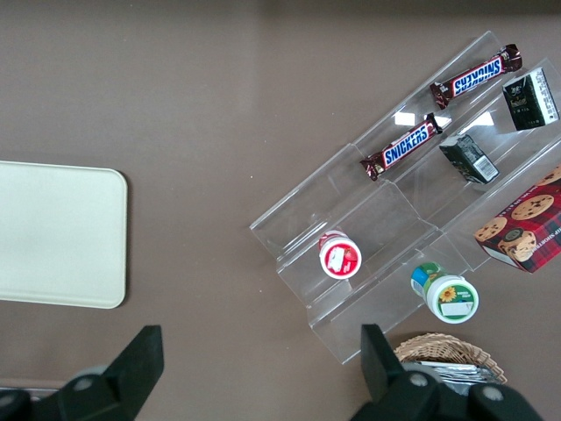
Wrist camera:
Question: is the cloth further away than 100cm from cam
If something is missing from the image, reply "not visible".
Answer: not visible

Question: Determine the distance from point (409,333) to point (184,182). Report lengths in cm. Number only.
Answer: 47.4

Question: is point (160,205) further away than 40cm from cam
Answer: Yep

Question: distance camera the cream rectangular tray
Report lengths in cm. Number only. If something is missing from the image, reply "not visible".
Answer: 62.6

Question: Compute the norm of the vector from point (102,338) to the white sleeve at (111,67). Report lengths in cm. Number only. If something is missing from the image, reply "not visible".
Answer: not visible

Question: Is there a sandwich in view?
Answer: Nope

